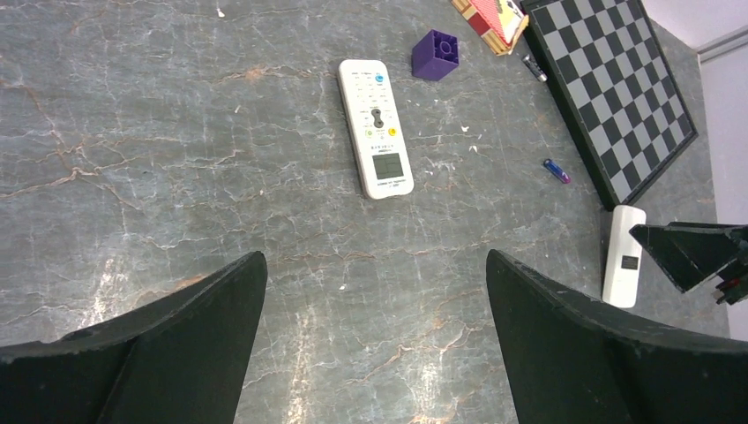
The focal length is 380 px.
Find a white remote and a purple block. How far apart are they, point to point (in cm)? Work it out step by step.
White remote: pixel (385, 172), depth ≈ 34.8 cm
Purple block: pixel (435, 52), depth ≈ 38.1 cm
Difference in the image plane ≈ 13.4 cm
Depth difference = 38.1 - 34.8 = 3.3 cm
Straight-line distance = sqrt(difference in the image plane^2 + depth difference^2) = sqrt(13.4^2 + 3.3^2) = 13.8 cm
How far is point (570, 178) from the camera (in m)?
0.493
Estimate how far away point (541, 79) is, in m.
0.506
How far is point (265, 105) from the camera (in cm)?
32.8
